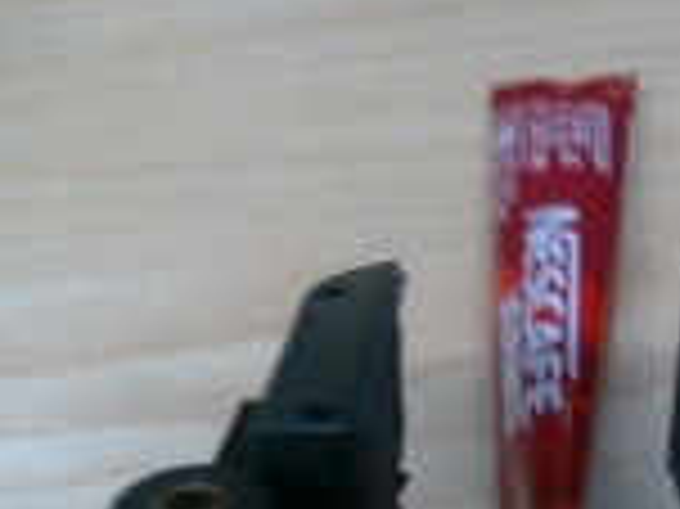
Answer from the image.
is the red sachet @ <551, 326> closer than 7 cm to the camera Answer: No.
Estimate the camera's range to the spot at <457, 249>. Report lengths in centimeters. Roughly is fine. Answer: Its depth is about 17 cm.
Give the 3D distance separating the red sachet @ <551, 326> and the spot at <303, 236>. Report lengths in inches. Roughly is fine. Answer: It's about 2 in.
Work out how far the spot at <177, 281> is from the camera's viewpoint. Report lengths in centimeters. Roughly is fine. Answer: Roughly 18 cm.
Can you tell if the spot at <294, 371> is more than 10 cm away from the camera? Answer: No.
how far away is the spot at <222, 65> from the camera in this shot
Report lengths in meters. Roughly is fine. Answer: That's 0.21 m.
